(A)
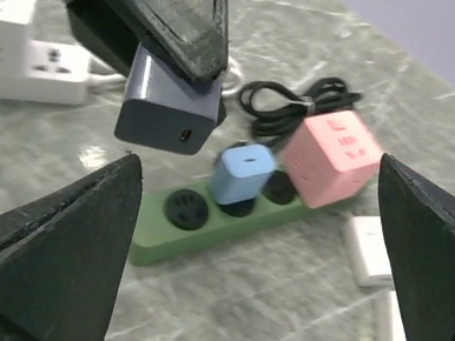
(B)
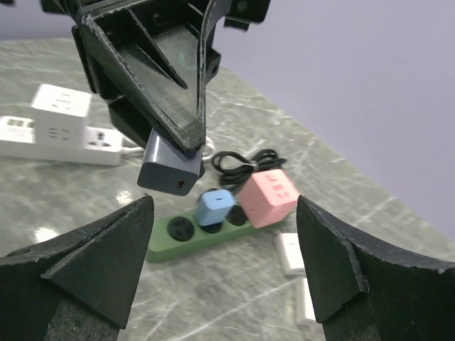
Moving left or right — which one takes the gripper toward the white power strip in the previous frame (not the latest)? left
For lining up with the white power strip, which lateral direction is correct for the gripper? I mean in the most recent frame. left
